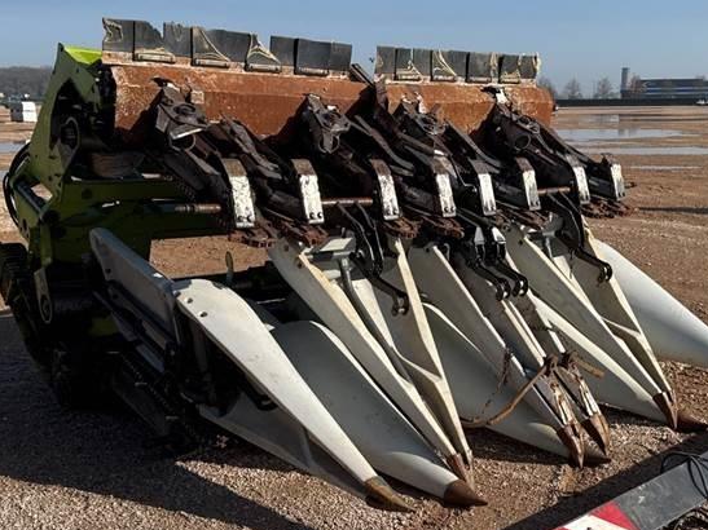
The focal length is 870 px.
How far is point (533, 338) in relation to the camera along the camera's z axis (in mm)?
4629

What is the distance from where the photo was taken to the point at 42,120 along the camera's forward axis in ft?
18.7

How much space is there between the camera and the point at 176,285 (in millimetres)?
4125

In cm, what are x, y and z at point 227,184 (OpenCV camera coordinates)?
(-58, -37, 406)

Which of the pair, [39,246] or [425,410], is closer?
[425,410]

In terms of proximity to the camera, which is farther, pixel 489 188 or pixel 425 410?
pixel 489 188

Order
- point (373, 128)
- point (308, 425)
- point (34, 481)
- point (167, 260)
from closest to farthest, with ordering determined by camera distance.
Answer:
point (308, 425) < point (34, 481) < point (373, 128) < point (167, 260)

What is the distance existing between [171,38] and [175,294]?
166cm

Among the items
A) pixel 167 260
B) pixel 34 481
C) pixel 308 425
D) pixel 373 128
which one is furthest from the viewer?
pixel 167 260

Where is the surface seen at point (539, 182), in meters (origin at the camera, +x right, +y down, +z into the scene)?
(1.19, -0.52, 5.57)

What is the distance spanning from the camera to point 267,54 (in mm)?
5282

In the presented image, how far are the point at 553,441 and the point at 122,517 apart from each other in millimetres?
2103

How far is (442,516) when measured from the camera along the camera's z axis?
384cm

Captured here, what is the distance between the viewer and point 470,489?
11.9 ft

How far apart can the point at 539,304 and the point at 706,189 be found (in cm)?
1328

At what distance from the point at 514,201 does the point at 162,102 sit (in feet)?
6.76

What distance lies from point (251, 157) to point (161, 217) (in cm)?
141

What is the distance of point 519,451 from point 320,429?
137 centimetres

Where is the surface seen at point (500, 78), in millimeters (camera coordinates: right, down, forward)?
(1080, -1370, 6462)

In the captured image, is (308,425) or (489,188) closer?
(308,425)

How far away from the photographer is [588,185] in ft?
18.0

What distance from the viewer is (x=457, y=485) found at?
363cm

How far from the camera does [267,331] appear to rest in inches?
157
